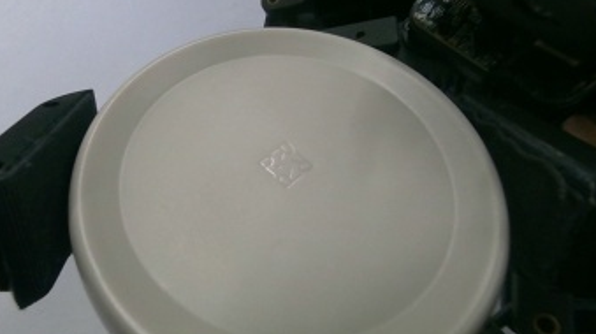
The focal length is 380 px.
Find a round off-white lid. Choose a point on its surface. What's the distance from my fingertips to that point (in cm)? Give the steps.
Where the fingertips would meet: at (266, 129), depth ≈ 10.8 cm
Round off-white lid: at (285, 199), depth ≈ 7.1 cm
Ahead = object depth − fingertip depth = 7.1 − 10.8 = -3.7 cm
Right of the fingertips ≈ 0.2 cm
Down from the fingertips ≈ 1.5 cm
Straight-line distance = √(ahead² + right² + down²) = √((-3.7)² + 0.2² + 1.5²) = 4.0 cm
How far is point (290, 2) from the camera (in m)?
0.137
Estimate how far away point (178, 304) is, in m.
0.061
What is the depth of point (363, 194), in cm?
7.1
